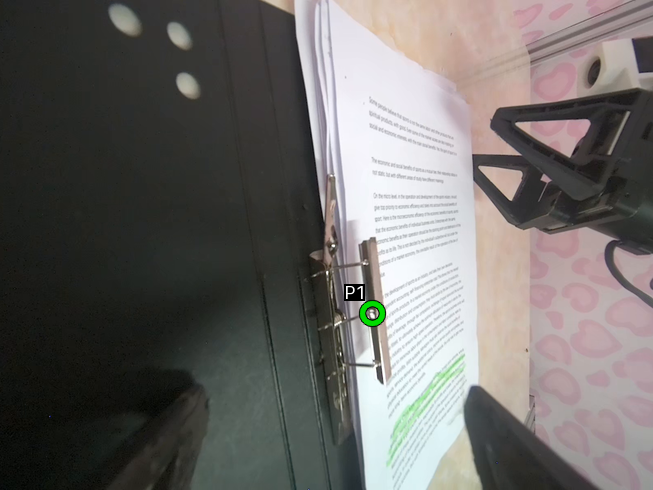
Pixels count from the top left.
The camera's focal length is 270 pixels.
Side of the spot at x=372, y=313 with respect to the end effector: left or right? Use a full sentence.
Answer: With respect to the fingers, the spot at x=372, y=313 is located on the right.
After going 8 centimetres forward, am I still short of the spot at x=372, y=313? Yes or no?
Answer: no
